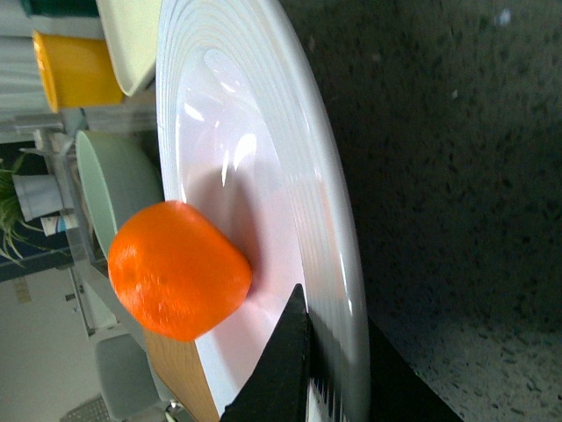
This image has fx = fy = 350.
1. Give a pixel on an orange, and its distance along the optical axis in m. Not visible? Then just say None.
[176, 267], 0.15 meters
